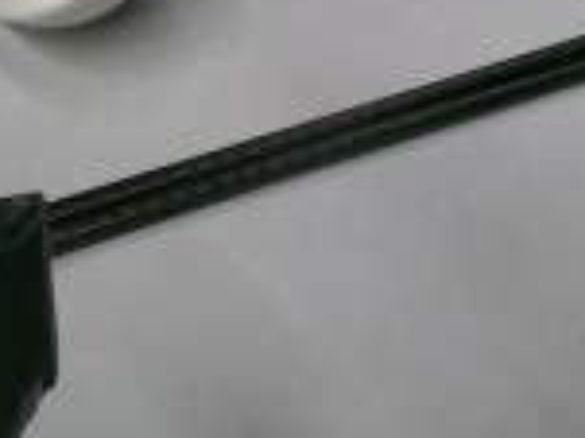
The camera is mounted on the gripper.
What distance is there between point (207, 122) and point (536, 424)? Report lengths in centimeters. Roughly 9 cm in a straight line.
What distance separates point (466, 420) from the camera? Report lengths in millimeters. 135 mm from the camera.
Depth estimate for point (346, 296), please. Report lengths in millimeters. I'd estimate 152 mm.
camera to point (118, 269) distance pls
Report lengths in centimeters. It's roughly 16 cm from the lens.
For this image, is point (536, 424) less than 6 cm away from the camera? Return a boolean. False
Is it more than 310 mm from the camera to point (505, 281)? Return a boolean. False
